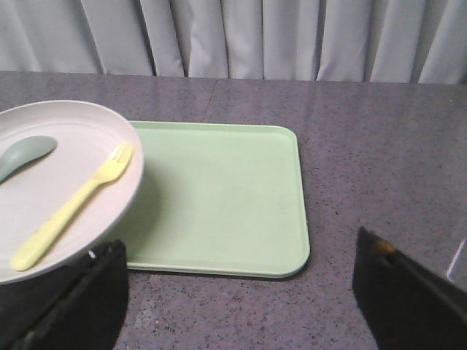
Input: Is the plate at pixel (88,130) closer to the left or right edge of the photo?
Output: left
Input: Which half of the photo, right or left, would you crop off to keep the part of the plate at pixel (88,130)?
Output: right
